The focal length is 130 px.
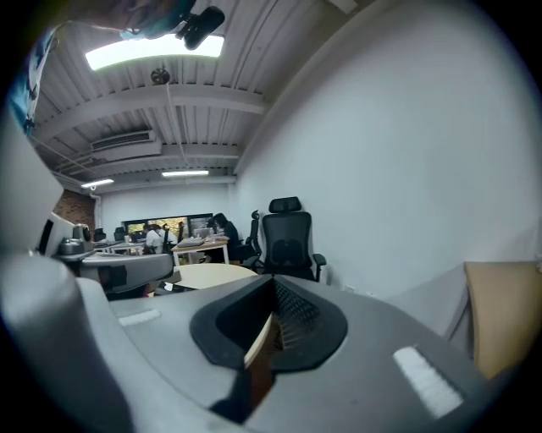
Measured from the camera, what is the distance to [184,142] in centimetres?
241.9

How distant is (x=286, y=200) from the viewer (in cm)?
136.5

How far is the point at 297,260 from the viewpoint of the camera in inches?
47.25

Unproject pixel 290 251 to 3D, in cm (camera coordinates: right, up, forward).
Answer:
(18.1, -38.3, 122.9)

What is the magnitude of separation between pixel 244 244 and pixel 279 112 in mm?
2127

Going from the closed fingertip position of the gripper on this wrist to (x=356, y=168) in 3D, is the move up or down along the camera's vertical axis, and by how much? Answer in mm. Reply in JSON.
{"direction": "up", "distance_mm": 371}

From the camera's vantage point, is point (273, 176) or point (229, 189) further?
point (229, 189)

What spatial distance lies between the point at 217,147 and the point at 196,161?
1.141m

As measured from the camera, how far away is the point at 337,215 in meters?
0.974

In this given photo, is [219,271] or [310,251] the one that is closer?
[219,271]

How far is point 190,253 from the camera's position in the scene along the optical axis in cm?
243.7

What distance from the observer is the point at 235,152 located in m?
3.029

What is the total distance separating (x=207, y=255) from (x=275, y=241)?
4.718ft

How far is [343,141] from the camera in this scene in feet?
2.749

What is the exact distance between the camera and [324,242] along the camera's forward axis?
111.0 centimetres

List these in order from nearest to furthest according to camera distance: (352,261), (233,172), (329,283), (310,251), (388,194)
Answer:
(388,194) < (352,261) < (329,283) < (310,251) < (233,172)

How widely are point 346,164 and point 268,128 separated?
156.8cm

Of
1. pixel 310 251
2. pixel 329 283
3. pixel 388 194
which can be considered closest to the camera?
pixel 388 194

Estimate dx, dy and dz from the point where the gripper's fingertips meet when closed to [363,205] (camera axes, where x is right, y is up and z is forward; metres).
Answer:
(0.642, 0.103, 0.664)

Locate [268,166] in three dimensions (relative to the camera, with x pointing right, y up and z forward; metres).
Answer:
(-0.047, 0.750, 1.957)

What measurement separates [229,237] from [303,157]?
1573 mm

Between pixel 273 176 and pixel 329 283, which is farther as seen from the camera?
pixel 273 176

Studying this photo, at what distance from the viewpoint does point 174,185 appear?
3.681 m

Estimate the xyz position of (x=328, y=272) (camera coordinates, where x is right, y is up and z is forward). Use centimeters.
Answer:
(53.0, -56.2, 107.9)

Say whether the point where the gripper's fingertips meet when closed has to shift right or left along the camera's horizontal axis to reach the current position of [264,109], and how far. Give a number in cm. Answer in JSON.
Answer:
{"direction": "left", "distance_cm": 10.1}

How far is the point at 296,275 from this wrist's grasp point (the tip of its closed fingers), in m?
1.106

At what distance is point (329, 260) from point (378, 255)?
45.0cm
